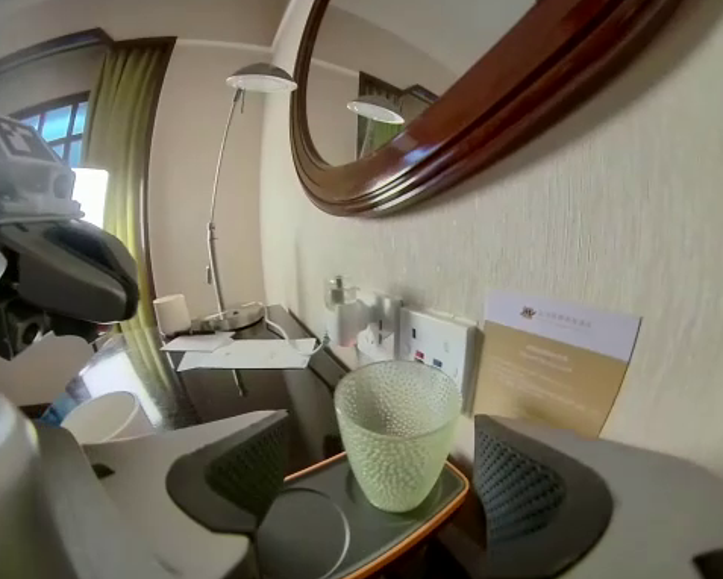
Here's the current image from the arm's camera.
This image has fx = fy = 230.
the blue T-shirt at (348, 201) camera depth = blue T-shirt not visible
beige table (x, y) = no beige table visible
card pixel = (557, 353)
